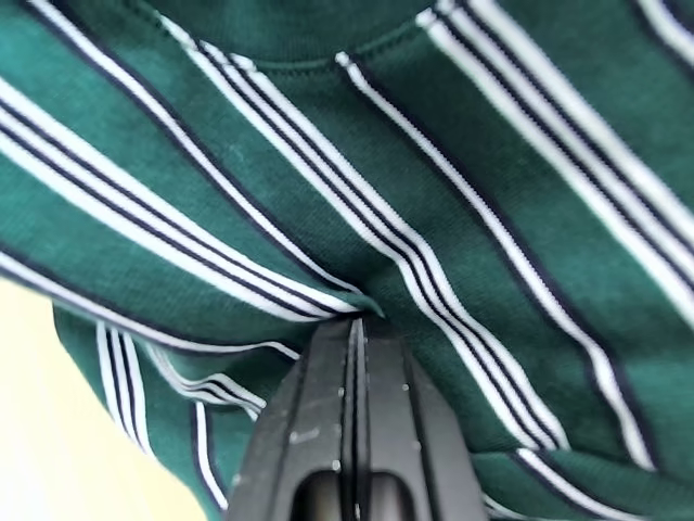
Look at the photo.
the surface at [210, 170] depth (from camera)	7.5 centimetres
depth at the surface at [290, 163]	7.7 centimetres
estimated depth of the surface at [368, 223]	8.0 centimetres
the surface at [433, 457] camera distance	5.4 centimetres
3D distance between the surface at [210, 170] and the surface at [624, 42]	8.3 centimetres
